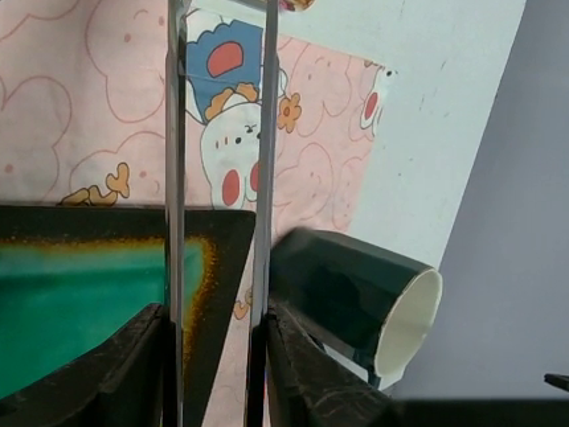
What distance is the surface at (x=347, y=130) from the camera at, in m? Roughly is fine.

approx. 0.43 m

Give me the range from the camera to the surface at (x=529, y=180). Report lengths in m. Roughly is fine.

approx. 0.69 m

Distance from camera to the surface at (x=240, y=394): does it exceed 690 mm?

no

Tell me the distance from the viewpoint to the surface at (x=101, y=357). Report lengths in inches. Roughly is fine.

approx. 4 in

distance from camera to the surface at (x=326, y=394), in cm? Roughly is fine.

approx. 8 cm

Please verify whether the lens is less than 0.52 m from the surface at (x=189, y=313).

yes

